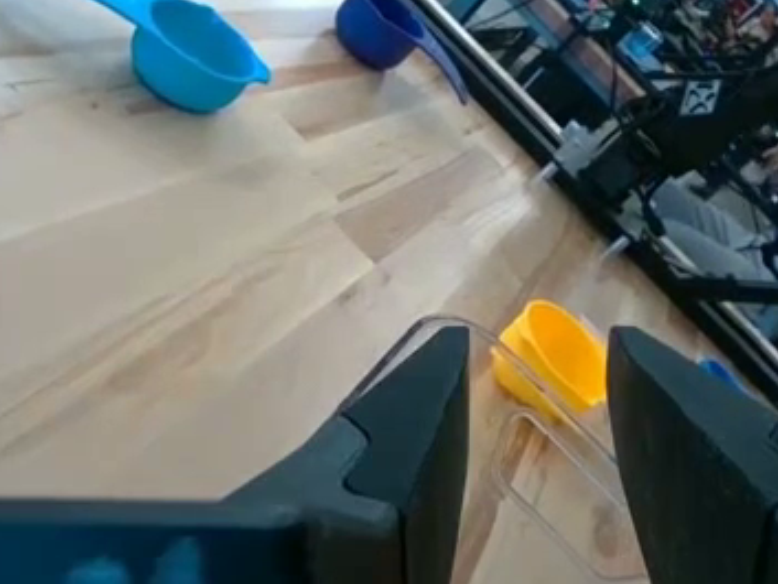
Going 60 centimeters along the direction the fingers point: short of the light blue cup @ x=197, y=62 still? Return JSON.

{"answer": false}

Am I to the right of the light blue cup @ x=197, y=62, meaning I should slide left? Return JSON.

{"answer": true}

